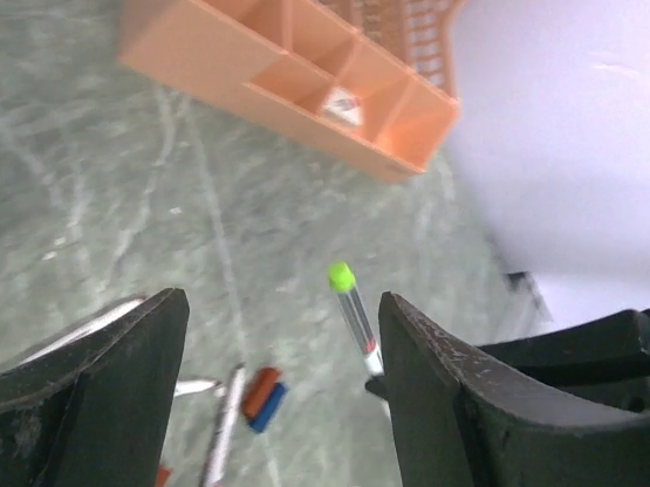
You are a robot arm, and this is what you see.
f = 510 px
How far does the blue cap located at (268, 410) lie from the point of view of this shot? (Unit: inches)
14.4 inches
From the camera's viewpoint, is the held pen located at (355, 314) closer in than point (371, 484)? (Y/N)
Y
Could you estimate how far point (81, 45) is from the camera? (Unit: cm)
32.7 centimeters
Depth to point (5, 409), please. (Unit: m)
0.061 meters
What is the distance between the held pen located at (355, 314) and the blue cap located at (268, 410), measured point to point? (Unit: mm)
183 millimeters
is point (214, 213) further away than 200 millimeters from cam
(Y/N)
Y
